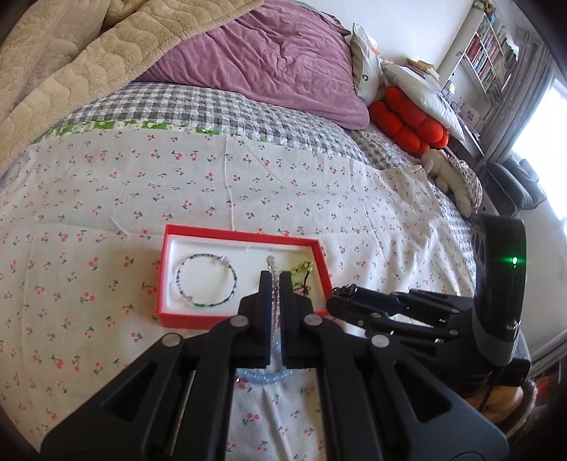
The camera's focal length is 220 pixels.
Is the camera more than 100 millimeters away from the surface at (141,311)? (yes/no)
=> yes
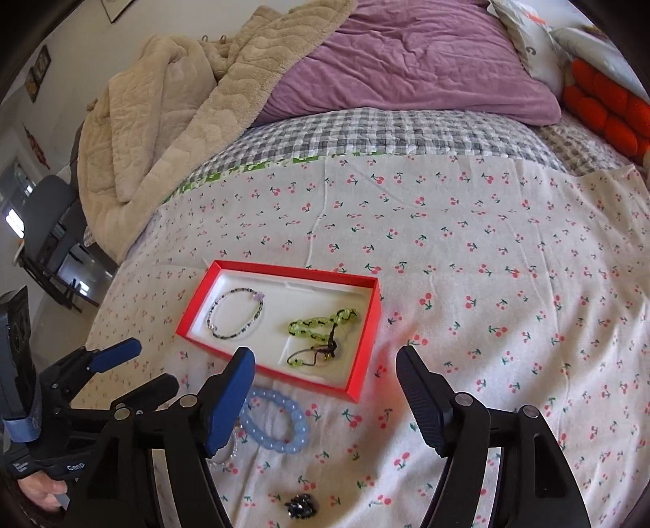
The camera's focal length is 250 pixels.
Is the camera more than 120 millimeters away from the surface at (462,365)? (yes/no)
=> yes
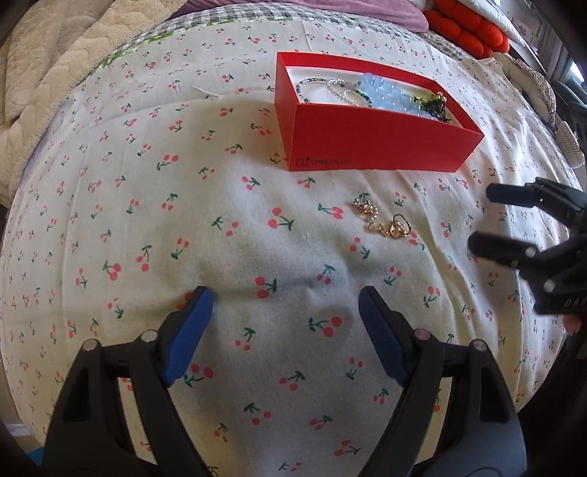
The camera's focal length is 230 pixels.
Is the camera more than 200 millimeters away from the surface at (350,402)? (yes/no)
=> no
